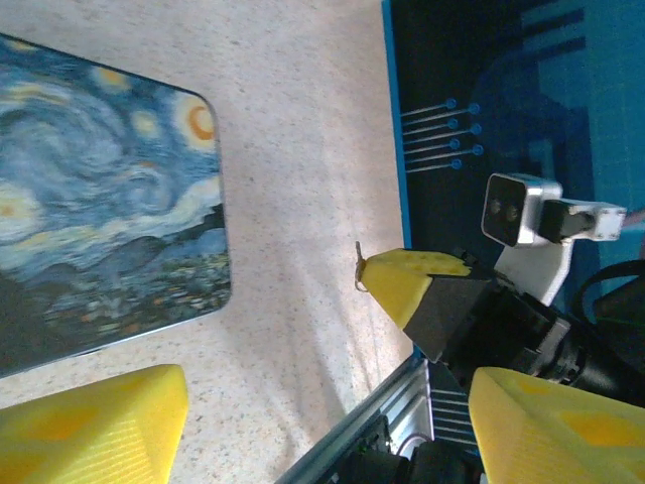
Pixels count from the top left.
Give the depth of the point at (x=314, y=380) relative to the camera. 440 millimeters
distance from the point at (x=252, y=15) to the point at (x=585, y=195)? 558 millimeters
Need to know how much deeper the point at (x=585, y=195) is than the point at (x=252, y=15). 225 millimeters
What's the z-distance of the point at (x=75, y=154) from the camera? 167 millimeters
